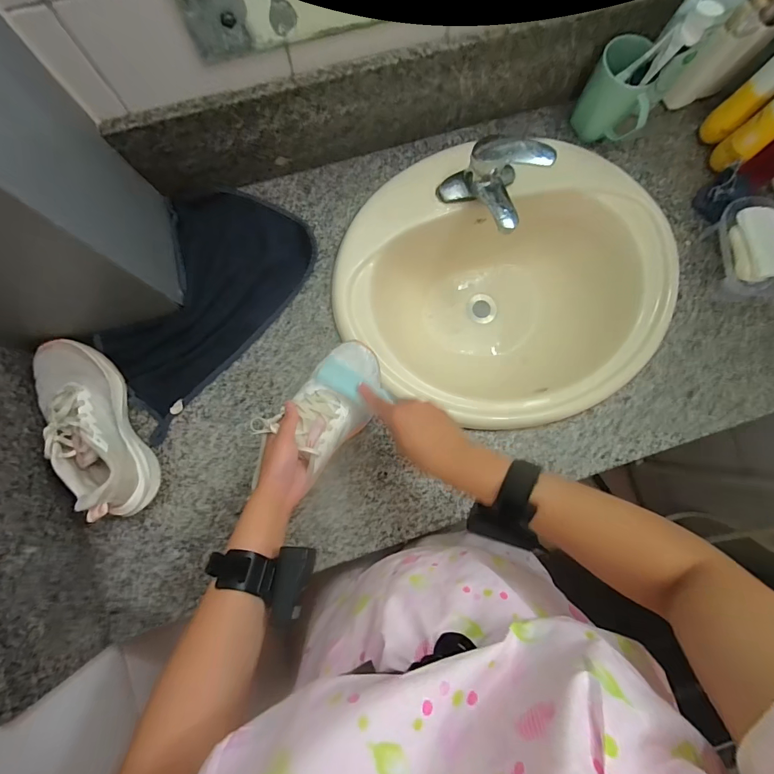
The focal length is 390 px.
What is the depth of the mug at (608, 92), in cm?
59.5
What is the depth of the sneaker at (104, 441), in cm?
51.9
